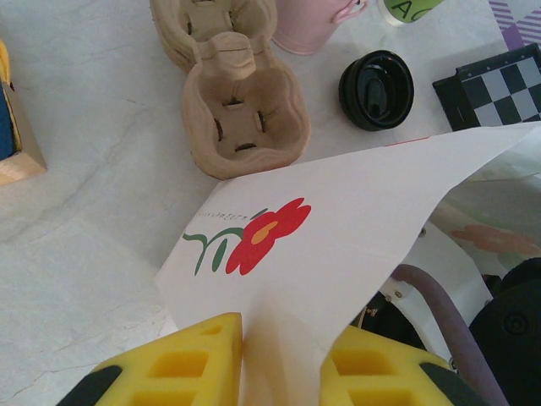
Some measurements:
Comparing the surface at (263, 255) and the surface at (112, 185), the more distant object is the surface at (112, 185).
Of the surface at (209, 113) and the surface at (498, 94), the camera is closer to the surface at (209, 113).
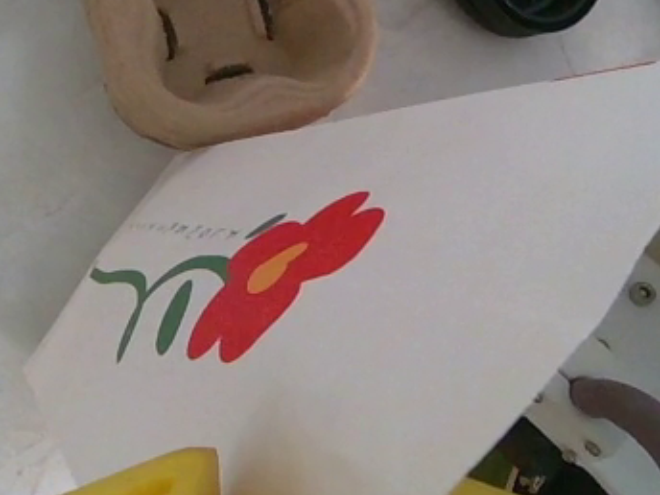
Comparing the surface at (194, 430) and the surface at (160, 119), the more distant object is the surface at (160, 119).
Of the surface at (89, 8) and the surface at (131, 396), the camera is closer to the surface at (131, 396).
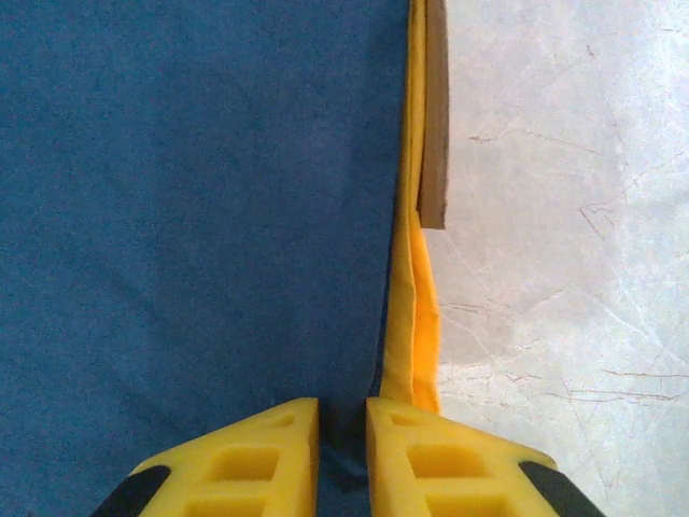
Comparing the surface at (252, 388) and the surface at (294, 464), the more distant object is the surface at (252, 388).
